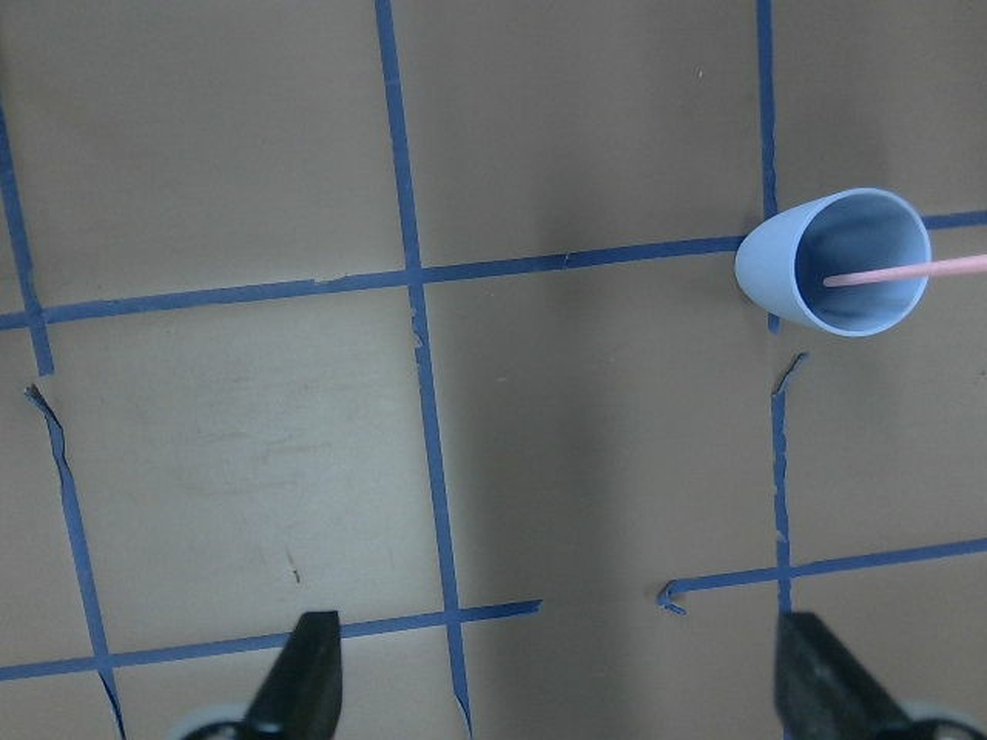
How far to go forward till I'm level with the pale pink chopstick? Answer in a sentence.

It's 21.9cm.

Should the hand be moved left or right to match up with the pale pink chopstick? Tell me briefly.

Right.

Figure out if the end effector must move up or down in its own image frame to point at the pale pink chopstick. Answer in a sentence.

Move up in the image.

